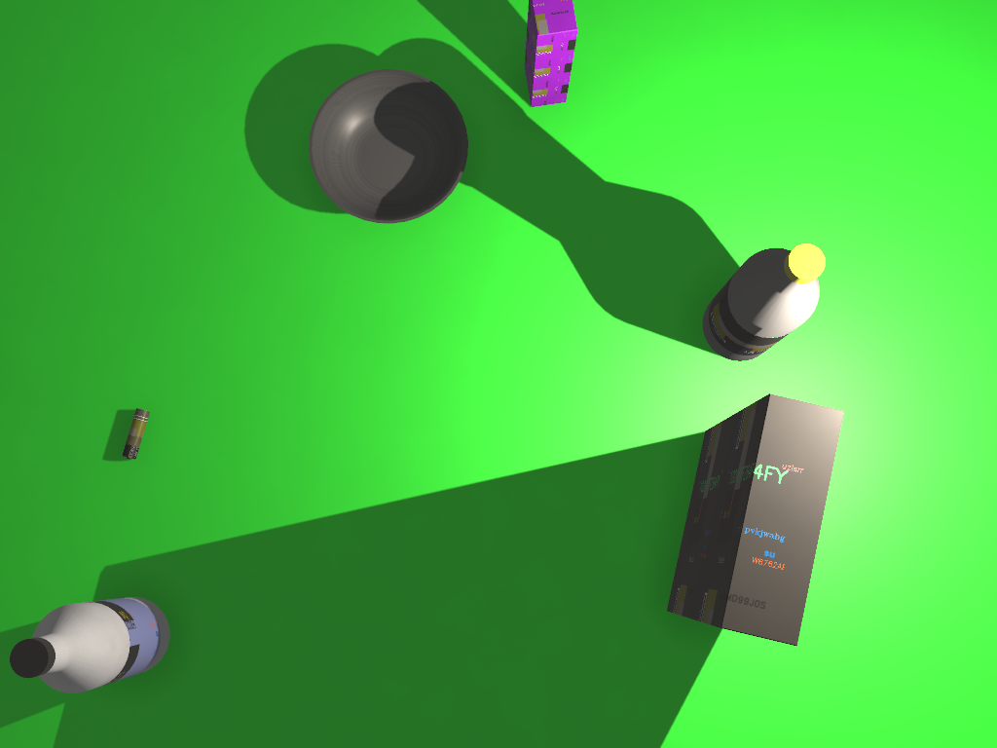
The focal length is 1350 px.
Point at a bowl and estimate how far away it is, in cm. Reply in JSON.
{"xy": [388, 146], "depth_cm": 140.8}
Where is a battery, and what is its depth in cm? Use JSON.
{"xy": [135, 433], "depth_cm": 135.6}
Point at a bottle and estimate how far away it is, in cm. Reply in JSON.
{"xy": [93, 644], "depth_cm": 113.1}
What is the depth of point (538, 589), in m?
1.351
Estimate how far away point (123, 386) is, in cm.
137.7
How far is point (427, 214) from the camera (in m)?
1.402
